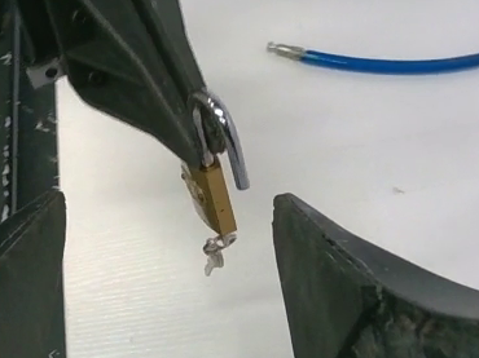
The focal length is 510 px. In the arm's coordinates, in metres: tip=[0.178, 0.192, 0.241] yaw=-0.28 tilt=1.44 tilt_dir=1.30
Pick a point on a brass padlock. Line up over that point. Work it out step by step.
Brass padlock: at (206, 182)
Going straight down, the gripper lands at: (198, 353)
Gap right in the picture ≈ 0.011 m
Gap up in the picture ≈ 0.026 m
Picture right, in the arm's axes = (cos(yaw), sin(yaw)) = (cos(-0.28), sin(-0.28)) = (0.961, -0.276)
Picture up, in the arm's axes = (-sin(yaw), cos(yaw)) = (0.276, 0.961)
Move = gap right × picture right + gap up × picture up = 0.011 × (0.961, -0.276) + 0.026 × (0.276, 0.961) = (0.018, 0.022) m
Target = tip + move = (0.178, 0.192) + (0.018, 0.022) = (0.196, 0.214) m
Length of the move = √(0.018² + 0.022²) = 0.028 m
Already lined up (within 0.02 m)? 0.028 ≥ 0.02, so no
